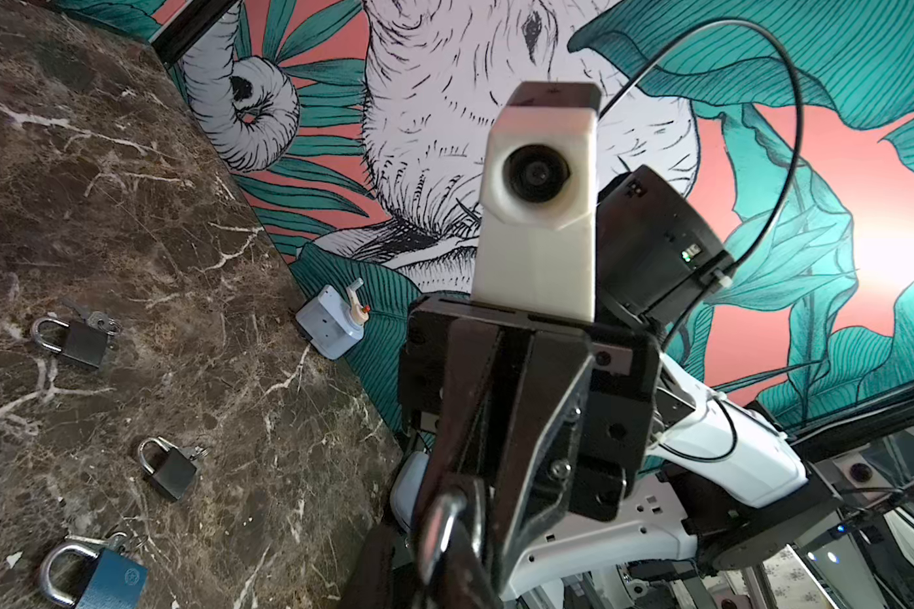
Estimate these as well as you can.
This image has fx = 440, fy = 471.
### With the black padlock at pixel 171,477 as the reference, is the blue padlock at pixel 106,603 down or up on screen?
down

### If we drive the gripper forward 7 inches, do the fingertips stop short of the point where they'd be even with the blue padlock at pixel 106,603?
no

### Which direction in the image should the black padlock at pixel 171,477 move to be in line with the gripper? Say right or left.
right

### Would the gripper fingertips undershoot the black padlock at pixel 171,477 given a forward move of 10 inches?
no

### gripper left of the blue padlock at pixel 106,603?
no

